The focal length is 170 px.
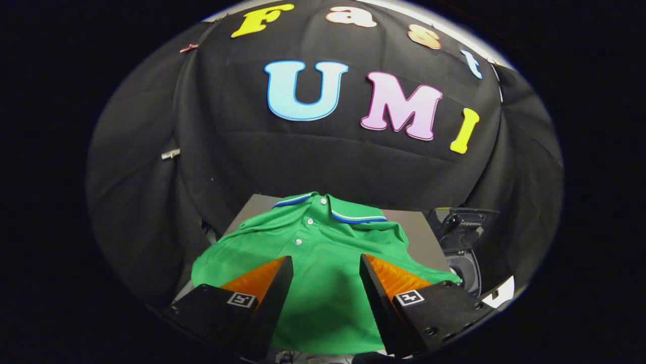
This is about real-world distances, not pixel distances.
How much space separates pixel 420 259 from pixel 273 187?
719 mm

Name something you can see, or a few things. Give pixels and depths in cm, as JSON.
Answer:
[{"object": "shirt", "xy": [323, 253], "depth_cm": 18.9}]

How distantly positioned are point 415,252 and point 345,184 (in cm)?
57.5

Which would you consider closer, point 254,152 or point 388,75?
point 388,75

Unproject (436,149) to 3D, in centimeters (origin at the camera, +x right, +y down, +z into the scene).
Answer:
(55.5, -22.6, 67.7)

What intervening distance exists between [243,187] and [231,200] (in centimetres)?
14.1

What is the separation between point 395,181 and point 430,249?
0.59m

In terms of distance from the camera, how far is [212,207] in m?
0.80

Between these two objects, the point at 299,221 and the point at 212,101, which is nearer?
the point at 299,221

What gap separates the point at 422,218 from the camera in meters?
0.32

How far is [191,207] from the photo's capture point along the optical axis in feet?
2.24

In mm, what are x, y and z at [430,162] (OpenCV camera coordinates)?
(532, -156, 720)

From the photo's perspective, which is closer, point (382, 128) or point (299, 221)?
point (299, 221)

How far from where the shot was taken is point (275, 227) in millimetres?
211

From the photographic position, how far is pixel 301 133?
0.65 metres

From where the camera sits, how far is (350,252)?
19.2cm

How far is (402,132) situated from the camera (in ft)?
2.11

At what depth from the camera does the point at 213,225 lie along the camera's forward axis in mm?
820
